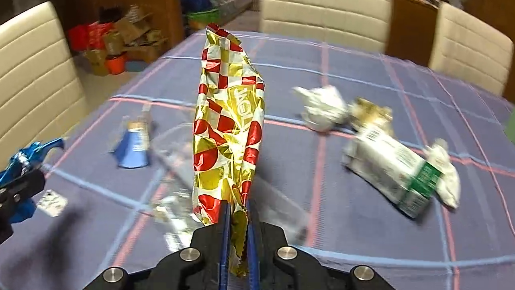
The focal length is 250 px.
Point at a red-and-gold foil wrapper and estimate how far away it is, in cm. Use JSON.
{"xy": [229, 114], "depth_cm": 16.5}
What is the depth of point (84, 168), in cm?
25.4
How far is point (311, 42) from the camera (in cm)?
54.9
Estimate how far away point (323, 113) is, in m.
0.285
